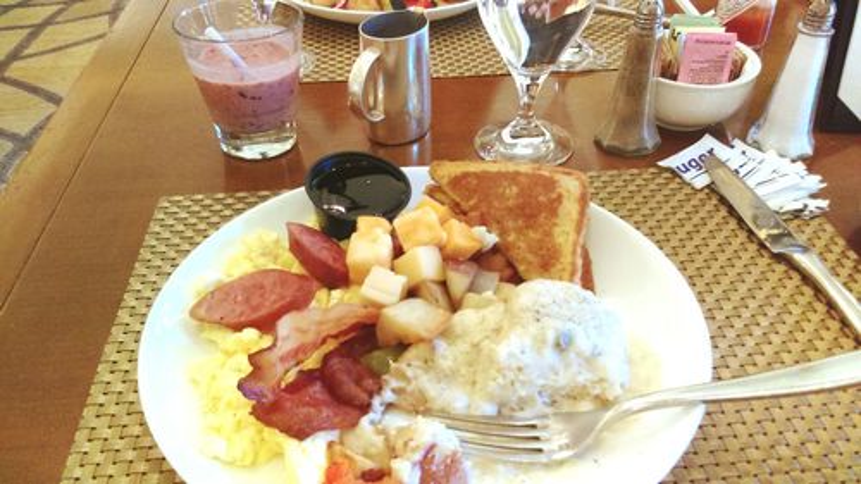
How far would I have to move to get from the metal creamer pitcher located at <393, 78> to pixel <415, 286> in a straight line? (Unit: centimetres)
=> Roughly 17.8 cm in a straight line.
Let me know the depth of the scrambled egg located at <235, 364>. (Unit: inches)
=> Depth: 19.0 in.
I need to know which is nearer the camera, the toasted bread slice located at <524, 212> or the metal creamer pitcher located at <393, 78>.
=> That's the toasted bread slice.
